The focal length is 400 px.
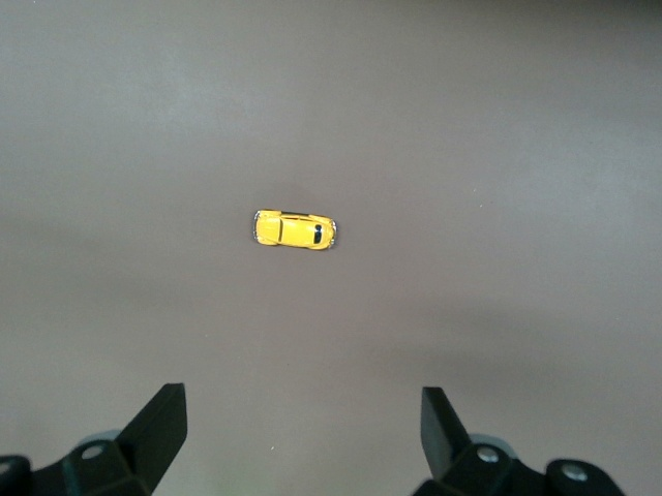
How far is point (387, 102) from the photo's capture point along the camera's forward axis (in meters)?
0.53

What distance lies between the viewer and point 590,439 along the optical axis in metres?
0.60

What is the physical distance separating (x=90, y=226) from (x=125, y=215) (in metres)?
0.06

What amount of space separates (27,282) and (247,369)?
35.2 cm

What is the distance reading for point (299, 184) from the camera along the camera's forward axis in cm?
55.5

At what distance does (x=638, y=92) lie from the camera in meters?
0.52

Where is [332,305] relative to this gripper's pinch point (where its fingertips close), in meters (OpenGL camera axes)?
(0.009, -0.021, -0.418)

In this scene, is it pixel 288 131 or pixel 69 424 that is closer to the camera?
pixel 288 131

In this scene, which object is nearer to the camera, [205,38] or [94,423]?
[205,38]

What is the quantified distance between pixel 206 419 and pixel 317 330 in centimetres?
22.7

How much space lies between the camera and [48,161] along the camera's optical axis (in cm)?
55.8

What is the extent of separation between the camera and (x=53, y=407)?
24.49 inches

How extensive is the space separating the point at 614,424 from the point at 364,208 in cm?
49.8

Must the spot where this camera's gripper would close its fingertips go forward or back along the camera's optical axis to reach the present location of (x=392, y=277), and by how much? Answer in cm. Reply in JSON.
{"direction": "forward", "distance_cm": 40.8}

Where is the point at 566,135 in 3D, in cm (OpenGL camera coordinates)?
(31.2, 15.3, -53.3)

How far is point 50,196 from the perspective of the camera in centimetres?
56.7

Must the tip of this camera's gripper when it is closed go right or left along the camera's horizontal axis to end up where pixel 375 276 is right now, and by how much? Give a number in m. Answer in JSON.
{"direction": "right", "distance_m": 0.071}

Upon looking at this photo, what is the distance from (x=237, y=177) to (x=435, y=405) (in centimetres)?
48.1

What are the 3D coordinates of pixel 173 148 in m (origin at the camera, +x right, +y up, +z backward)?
(-0.222, 0.140, -0.551)

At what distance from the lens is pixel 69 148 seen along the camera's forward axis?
21.83 inches

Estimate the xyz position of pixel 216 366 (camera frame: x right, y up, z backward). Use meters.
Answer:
(-0.176, -0.176, -0.602)

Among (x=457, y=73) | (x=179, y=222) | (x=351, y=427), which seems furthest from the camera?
(x=351, y=427)

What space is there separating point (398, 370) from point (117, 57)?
58.8 centimetres

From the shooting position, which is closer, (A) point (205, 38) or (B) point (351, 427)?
(A) point (205, 38)

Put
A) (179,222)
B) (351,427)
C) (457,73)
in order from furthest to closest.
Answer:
(351,427)
(179,222)
(457,73)

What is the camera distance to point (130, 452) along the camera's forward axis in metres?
0.11

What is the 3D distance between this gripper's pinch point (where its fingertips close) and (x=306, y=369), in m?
0.45
